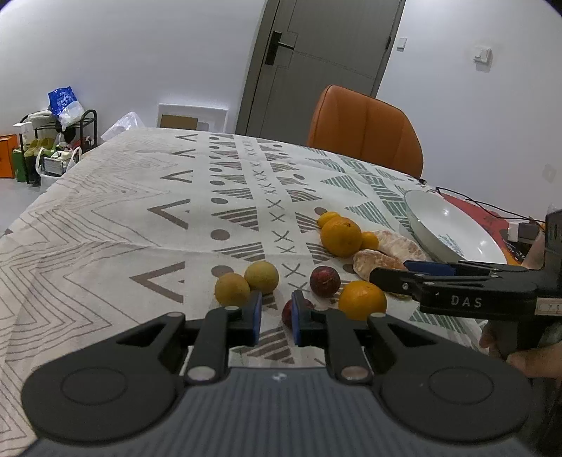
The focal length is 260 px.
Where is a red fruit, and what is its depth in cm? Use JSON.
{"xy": [325, 278], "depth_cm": 20.6}
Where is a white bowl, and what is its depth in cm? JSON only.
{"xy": [443, 229], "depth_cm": 38.8}
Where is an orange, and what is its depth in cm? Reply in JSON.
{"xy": [361, 298], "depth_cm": 18.2}
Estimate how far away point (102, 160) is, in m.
0.309
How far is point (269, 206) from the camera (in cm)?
29.2
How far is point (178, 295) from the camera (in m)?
0.179
